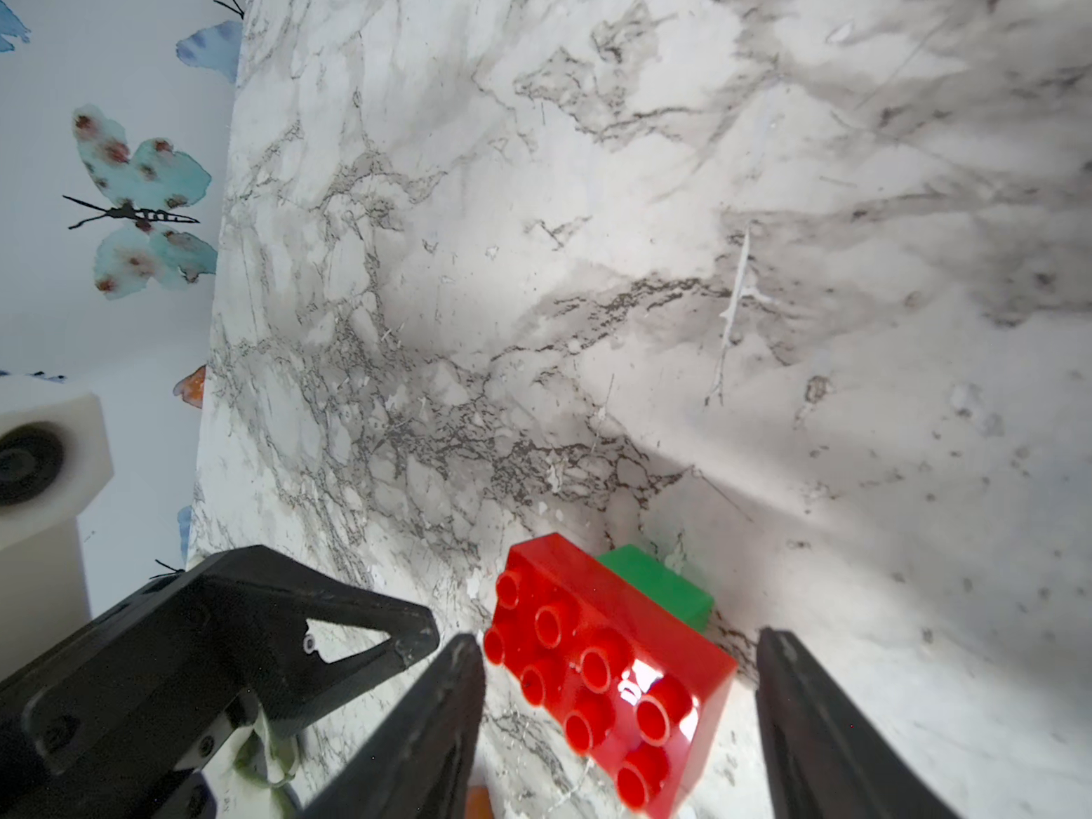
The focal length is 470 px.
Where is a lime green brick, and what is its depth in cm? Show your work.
Pixel: (664, 586)
Endpoints: (610, 551), (709, 616)
Size in the image = √((709 - 610)² + (616 - 551)²) = 118 px
Real size ≈ 3.4 cm
Depth = focal length × real size / size in the image = 470 × 3.4 / 118 = 13.5 cm
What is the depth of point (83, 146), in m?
0.426
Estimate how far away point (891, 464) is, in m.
0.111
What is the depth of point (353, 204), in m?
0.282
